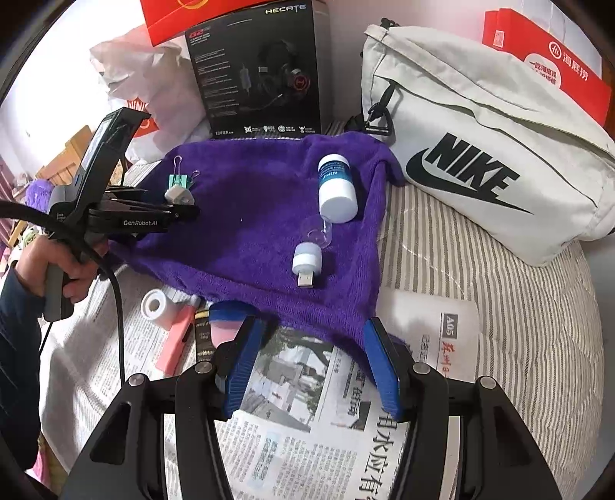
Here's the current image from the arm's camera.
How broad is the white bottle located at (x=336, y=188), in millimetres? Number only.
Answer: 33
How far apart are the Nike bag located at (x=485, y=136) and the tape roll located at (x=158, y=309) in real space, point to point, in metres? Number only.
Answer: 0.324
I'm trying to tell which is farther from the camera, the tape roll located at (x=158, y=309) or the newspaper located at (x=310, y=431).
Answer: tape roll
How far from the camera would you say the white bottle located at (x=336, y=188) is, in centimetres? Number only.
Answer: 20.8
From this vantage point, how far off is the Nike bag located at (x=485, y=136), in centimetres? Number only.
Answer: 15.0
